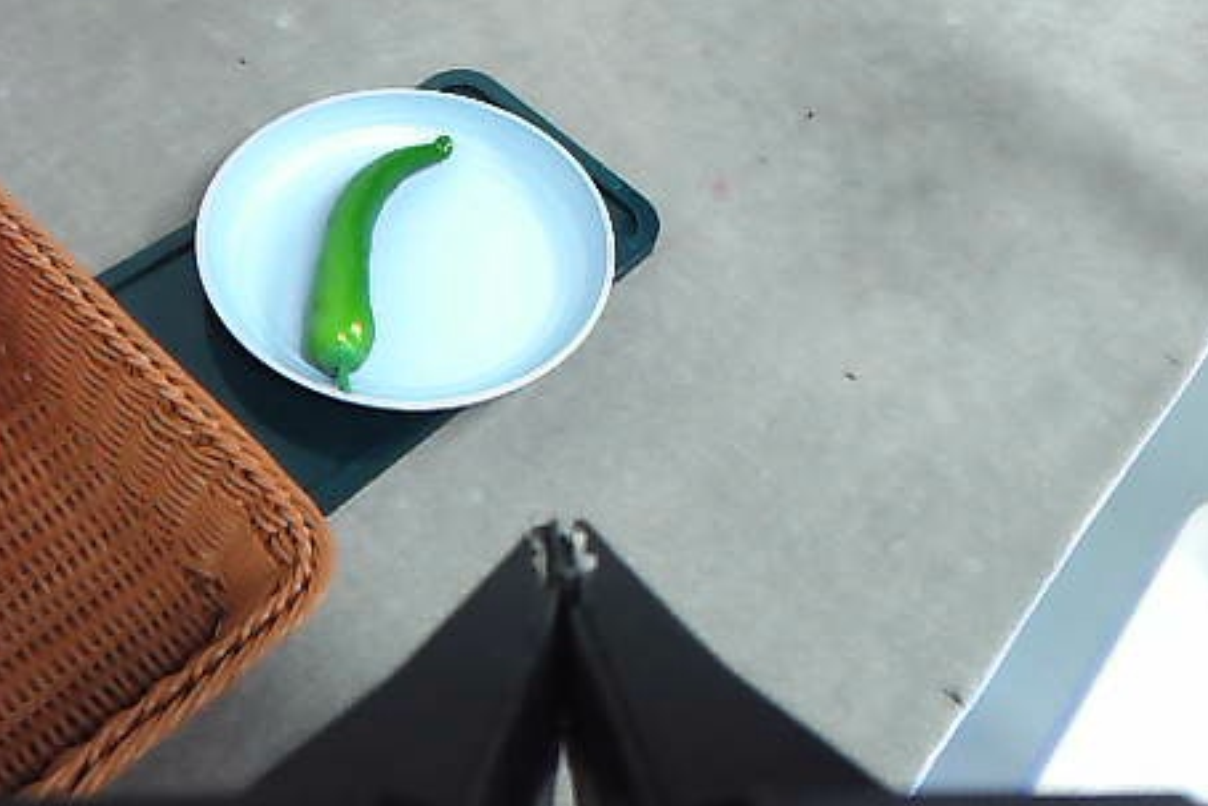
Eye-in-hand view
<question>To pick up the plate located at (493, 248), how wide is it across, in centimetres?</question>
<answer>20.2 centimetres.</answer>
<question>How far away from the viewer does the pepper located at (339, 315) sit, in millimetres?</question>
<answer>552 millimetres.</answer>
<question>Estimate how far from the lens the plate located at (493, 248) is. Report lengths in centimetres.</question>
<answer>62.0 centimetres.</answer>
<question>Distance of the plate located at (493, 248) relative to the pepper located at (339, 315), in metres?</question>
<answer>0.101 metres.</answer>
